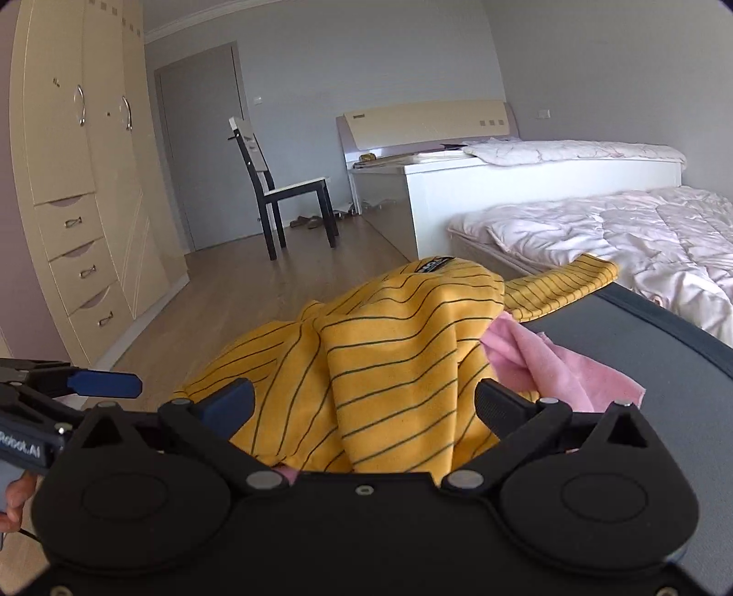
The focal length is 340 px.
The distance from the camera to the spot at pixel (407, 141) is 3222 mm.
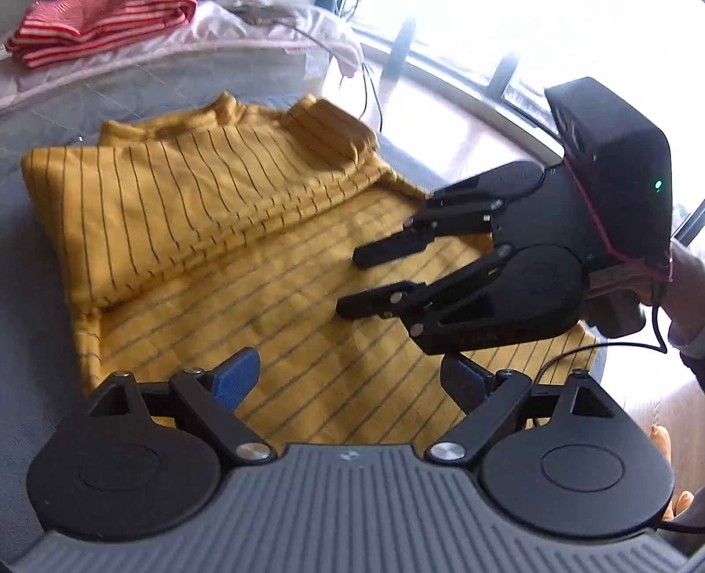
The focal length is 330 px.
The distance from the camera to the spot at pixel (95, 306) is 141 mm.
